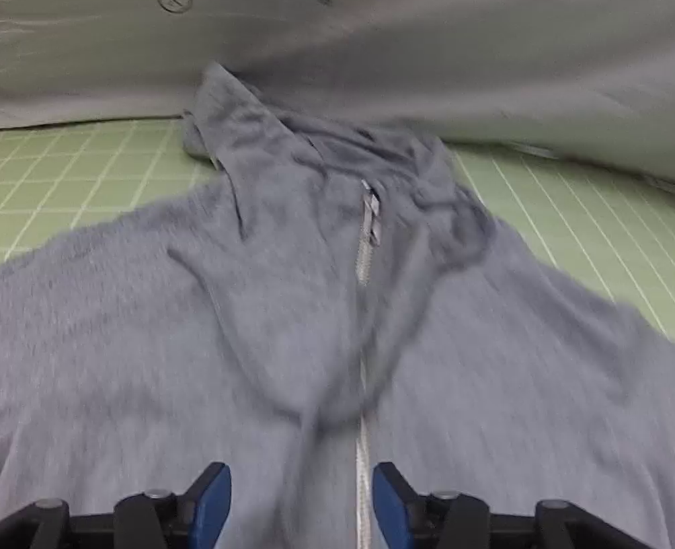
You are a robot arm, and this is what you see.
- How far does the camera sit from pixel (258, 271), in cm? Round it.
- approx. 28 centimeters
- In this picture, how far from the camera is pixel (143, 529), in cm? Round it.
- approx. 7 centimeters
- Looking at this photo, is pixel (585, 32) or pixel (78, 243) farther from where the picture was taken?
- pixel (585, 32)
